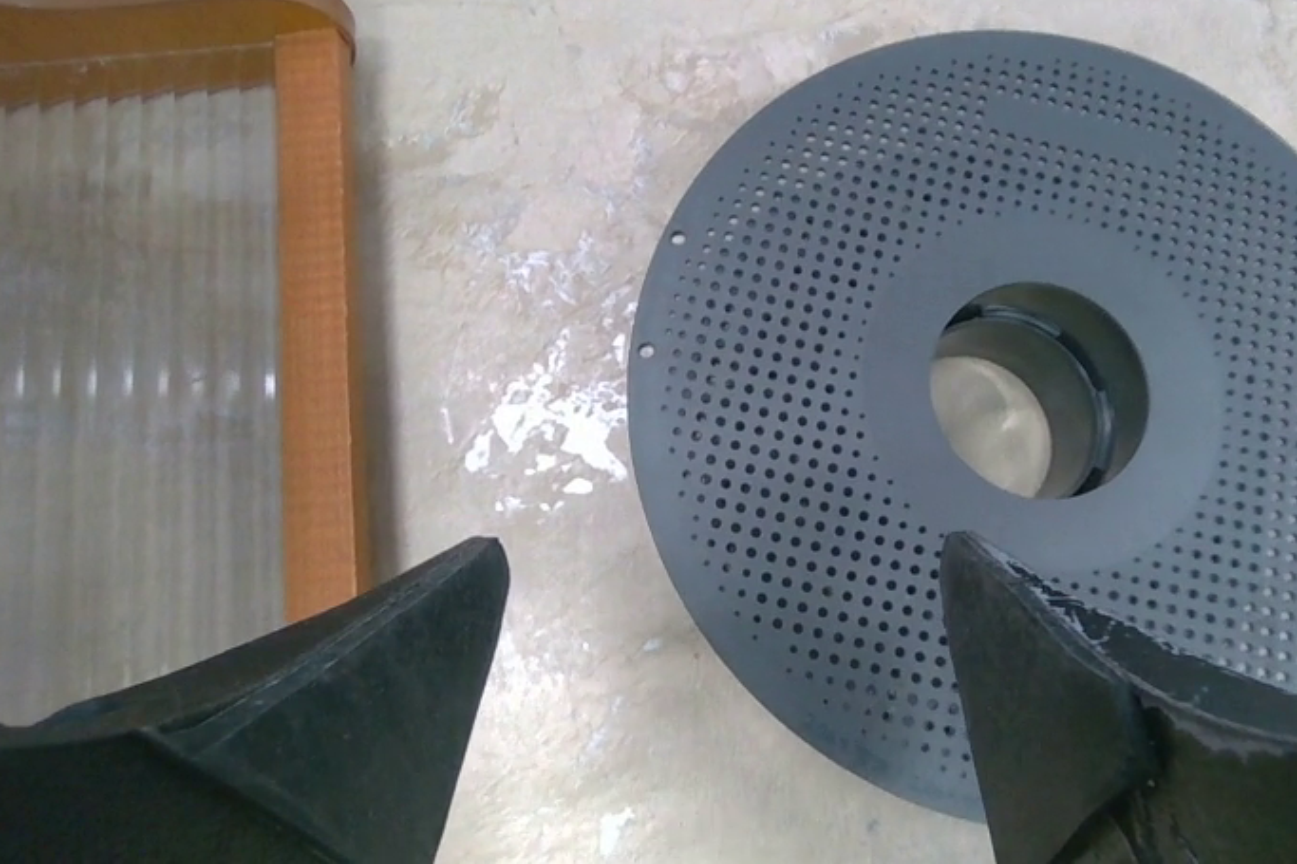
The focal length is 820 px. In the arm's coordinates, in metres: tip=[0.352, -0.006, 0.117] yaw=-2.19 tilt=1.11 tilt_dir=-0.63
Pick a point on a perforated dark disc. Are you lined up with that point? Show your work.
Perforated dark disc: at (1007, 162)
Going straight down, the gripper lands at: (724, 572)
Error right in the picture ≈ 0.071 m
Error up in the picture ≈ 0.105 m
Picture right, in the arm's axes = (cos(yaw), sin(yaw)) = (cos(-2.19), sin(-2.19)) = (-0.580, -0.814)
Picture up, in the arm's axes = (-sin(yaw), cos(yaw)) = (0.814, -0.580)
Move = error right × picture right + error up × picture up = 0.071 × (-0.580, -0.814) + 0.105 × (0.814, -0.580) = (0.044, -0.119) m
Target = tip + move = (0.352, -0.006) + (0.044, -0.119) = (0.396, -0.125) m
Distance to move = √(0.044² + (-0.119)²) = 0.127 m
Lined up (within 0.02 m)? 0.127 ≥ 0.02, so no
